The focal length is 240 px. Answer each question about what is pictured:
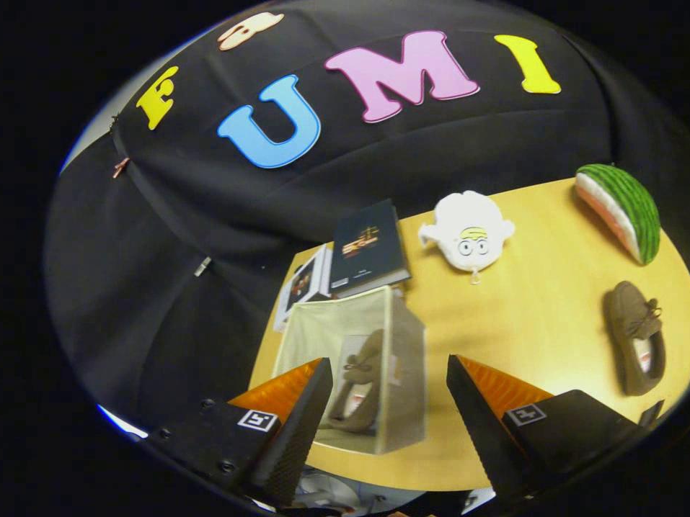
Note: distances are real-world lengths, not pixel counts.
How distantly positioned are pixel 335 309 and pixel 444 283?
0.780ft

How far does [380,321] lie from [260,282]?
0.811 metres

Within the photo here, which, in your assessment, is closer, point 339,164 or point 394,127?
point 394,127

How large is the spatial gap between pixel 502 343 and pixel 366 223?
1.415 ft

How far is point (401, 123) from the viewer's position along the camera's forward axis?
0.554 meters

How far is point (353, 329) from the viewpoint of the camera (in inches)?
17.72

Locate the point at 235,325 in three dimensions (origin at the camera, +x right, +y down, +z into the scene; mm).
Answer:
(-524, 343, 978)

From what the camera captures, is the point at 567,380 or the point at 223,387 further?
the point at 223,387

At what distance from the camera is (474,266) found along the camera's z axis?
0.402 metres

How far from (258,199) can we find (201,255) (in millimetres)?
450

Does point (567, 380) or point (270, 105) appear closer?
point (567, 380)

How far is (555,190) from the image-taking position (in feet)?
1.397

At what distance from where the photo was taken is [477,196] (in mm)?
439

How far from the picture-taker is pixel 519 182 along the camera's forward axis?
1.961 feet

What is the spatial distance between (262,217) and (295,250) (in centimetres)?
21.9

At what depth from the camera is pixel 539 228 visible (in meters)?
0.396

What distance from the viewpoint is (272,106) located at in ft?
1.783

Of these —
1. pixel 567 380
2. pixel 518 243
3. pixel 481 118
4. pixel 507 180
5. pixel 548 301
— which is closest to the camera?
pixel 567 380

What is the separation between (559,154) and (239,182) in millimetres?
1139

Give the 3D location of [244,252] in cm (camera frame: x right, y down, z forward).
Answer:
(-45.4, -3.5, 99.8)

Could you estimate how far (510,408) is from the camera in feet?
0.200

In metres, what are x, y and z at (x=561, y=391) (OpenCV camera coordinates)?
(0.308, 0.232, 0.180)

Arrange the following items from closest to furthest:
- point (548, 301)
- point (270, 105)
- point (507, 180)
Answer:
1. point (548, 301)
2. point (270, 105)
3. point (507, 180)
